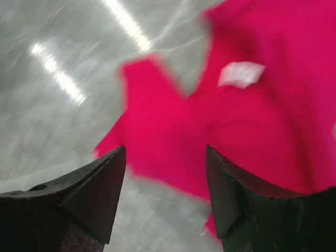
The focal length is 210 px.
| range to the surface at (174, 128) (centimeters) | 23.7 |
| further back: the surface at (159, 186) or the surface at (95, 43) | surface at (159, 186) |
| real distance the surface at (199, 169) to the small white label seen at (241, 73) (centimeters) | 12.1 |
